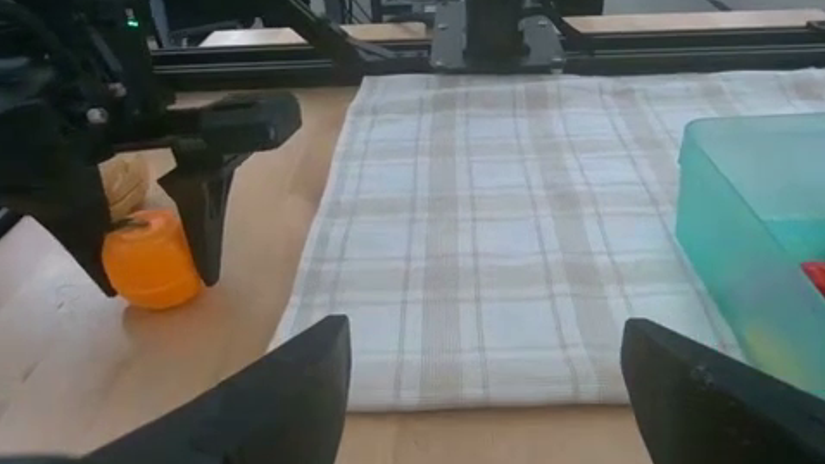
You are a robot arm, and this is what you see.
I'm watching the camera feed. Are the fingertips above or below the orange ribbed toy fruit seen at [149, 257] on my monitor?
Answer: below
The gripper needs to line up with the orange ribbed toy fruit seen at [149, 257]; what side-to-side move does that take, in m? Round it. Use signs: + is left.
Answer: 0.16
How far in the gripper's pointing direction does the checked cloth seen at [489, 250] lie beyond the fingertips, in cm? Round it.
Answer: 22
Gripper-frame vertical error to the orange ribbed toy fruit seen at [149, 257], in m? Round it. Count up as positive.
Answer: -0.05
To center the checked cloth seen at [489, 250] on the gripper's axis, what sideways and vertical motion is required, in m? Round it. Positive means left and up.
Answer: (-0.02, -0.06)
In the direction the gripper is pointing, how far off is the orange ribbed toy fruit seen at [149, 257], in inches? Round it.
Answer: 7
